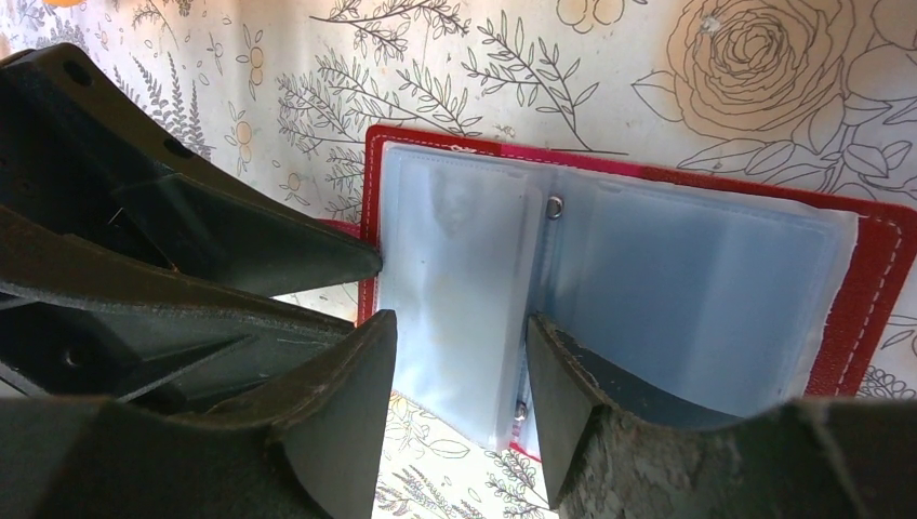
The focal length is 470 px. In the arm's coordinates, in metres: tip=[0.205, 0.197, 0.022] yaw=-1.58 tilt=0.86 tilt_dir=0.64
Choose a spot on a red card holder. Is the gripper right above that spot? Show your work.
Red card holder: pixel (884, 253)
Going straight down, the gripper lands at: (476, 314)
Offset right in the image ~ 0.101 m
Offset up in the image ~ 0.031 m
Image right, in the arm's axes = (cos(yaw), sin(yaw)) = (cos(-1.58), sin(-1.58)) = (-0.009, -1.000)
Image up, in the arm's axes = (-sin(yaw), cos(yaw)) = (1.000, -0.009)
Move = offset right * image right + offset up * image up = 0.101 * (-0.009, -1.000) + 0.031 * (1.000, -0.009) = (0.030, -0.101) m
Goal = tip + move = (0.205, 0.197) + (0.030, -0.101) = (0.235, 0.096) m
Length of the move = sqrt(0.030**2 + (-0.101)**2) = 0.105 m
Lined up (within 0.02 m)? 0.105 >= 0.02, so no
